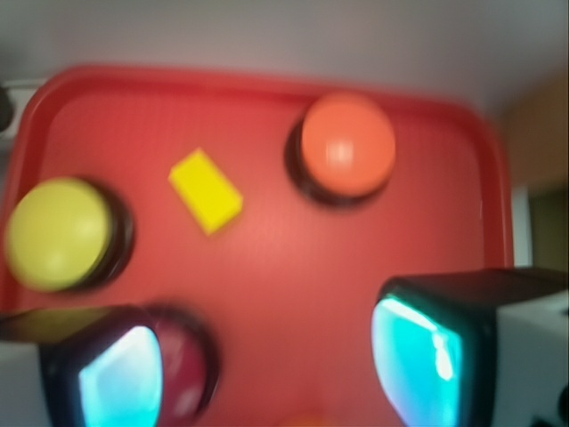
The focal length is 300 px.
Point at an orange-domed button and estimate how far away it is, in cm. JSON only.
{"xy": [348, 143], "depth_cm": 21.3}
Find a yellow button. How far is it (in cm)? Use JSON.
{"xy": [55, 234], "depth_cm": 18.9}
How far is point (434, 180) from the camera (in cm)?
25.2
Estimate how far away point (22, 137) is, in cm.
21.8
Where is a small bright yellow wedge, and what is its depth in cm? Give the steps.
Position in the image: (206, 190)
Opposite edges: (183, 160), (229, 222)
Apparent size = √((229 - 183)² + (222 - 160)²) = 77 px
True size ≈ 6.1 cm
Depth = focal length · true size / apparent size = 300 · 6.1 / 77 = 23.8 cm
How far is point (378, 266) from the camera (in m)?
0.237
